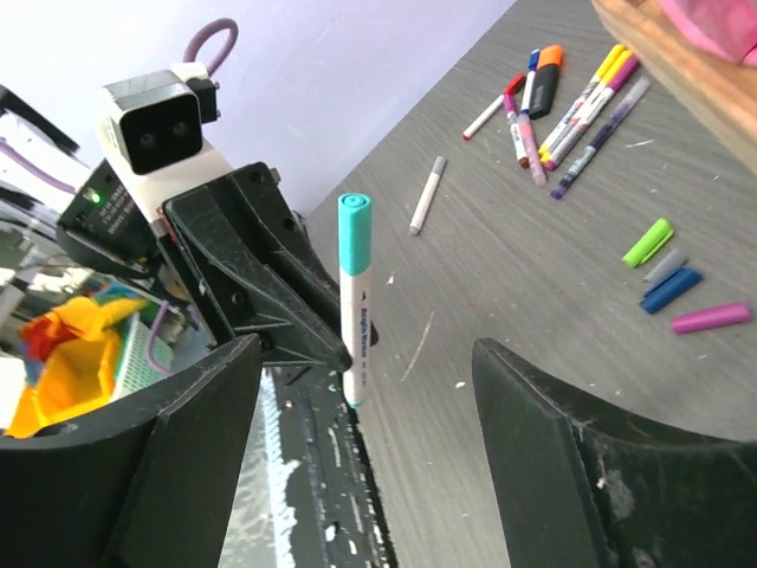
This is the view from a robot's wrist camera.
The left-right offset of the teal cap with respect to the end effector is 0.3 cm left.
The pink-ended marker lies to the gripper's right.
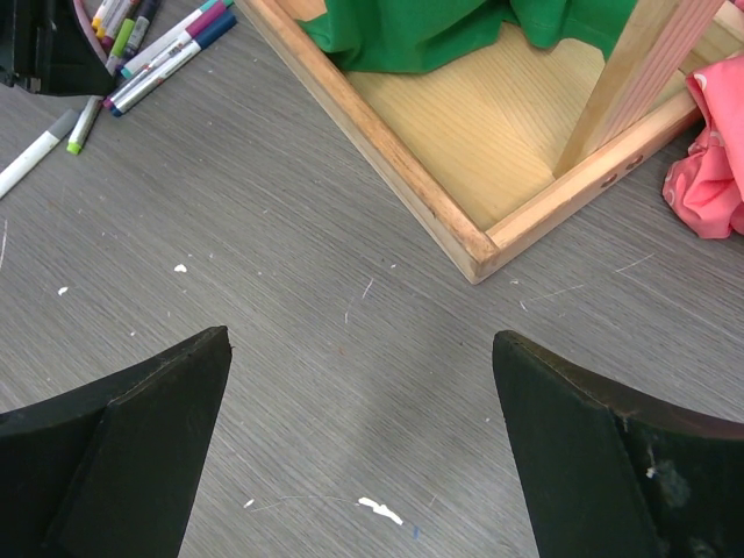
The left-right offset of the blue cap at (223, 23) with respect to the end effector is 12.6 cm left.
The grey plastic pen cap at (63, 127) lies to the gripper's left.
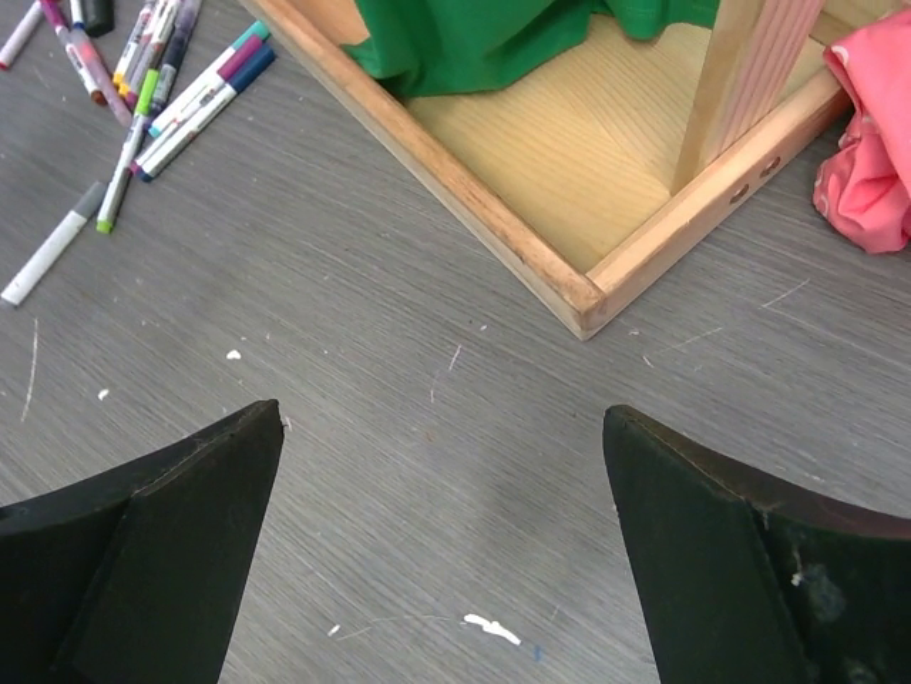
The left-right offset of the small purple pen cap at (254, 42) with respect to the end effector is 14.6 cm left.
The green cap at (150, 81) lies to the gripper's left.
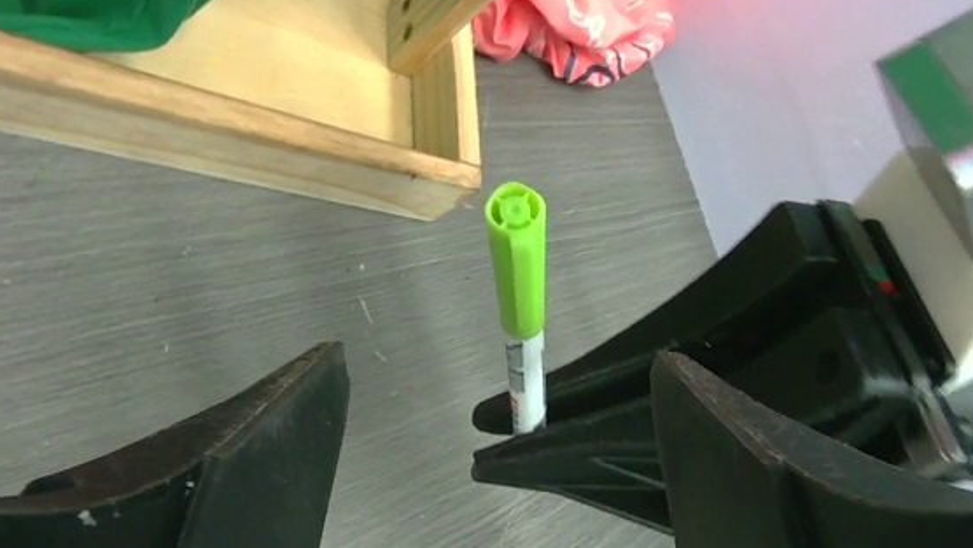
The left-right offset of the green cap with respect to the end effector is 0.3 cm right.
